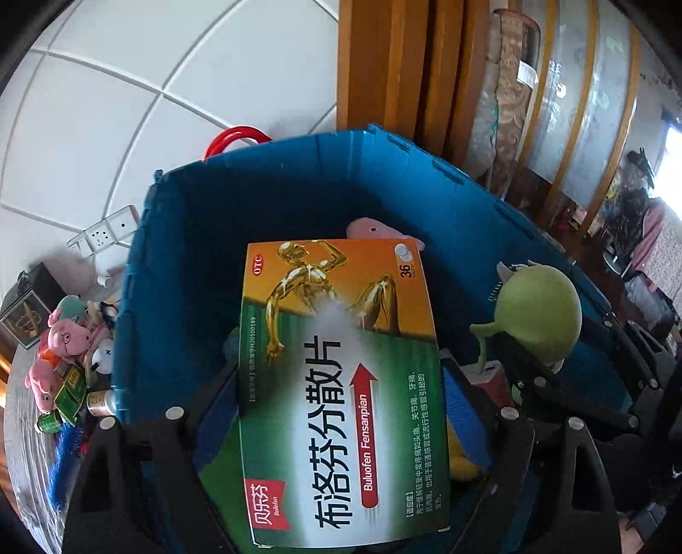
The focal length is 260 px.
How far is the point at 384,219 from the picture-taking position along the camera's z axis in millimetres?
467

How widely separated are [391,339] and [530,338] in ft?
0.28

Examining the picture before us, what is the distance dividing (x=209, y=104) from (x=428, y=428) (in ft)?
2.29

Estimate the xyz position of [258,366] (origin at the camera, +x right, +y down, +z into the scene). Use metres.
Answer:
(-0.032, 0.031, 0.097)

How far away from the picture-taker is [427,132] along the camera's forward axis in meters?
0.65

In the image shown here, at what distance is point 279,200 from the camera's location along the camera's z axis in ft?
1.48

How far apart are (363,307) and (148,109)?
665mm

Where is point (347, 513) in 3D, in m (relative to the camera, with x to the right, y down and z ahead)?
(0.003, 0.086, 0.072)

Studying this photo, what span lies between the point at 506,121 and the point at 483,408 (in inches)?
43.25

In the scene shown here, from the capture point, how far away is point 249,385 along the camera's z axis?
9.4 centimetres

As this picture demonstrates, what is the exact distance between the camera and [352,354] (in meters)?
0.10

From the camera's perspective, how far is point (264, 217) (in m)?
0.46

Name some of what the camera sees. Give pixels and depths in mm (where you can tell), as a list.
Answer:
- grey tabletop (26, 448)
- wide orange-and-green cardboard medicine box (341, 384): 96 mm

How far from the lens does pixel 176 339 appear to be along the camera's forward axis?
209 mm

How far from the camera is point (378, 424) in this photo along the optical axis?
0.294ft

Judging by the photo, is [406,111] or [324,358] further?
[406,111]

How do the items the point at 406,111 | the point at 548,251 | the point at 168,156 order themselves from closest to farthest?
1. the point at 548,251
2. the point at 168,156
3. the point at 406,111
